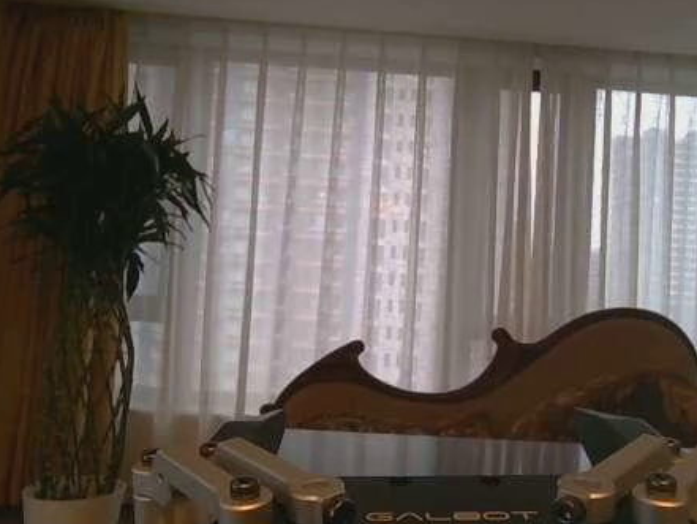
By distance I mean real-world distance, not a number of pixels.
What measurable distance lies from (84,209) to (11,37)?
130.0 cm

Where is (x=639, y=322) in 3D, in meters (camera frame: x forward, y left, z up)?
(2.326, -1.130, -0.233)

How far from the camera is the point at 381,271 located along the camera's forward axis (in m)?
3.009

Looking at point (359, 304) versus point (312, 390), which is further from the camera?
point (359, 304)

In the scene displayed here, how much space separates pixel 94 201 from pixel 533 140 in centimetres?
202.1

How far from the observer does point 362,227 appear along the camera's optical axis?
3026mm

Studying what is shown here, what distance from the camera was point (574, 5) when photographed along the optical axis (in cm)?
243.7

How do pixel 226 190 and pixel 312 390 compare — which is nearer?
pixel 312 390

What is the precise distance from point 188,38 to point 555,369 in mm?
2300

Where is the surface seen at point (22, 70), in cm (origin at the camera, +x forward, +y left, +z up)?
(295.3, 146.5, 86.4)

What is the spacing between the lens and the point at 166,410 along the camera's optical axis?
9.902 feet

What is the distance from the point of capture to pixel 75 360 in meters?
2.260

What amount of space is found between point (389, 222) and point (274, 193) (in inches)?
22.50

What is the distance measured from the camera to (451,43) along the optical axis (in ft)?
10.072

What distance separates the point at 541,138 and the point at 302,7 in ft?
4.247

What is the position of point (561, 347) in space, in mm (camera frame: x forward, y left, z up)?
(2348, -829, -330)

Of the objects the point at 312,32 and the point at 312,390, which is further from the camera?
the point at 312,32

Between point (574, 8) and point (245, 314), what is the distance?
1.963 m

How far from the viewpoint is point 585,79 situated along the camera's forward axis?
306.2 centimetres

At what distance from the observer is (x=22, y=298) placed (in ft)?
9.548

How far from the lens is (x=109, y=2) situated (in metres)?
2.884
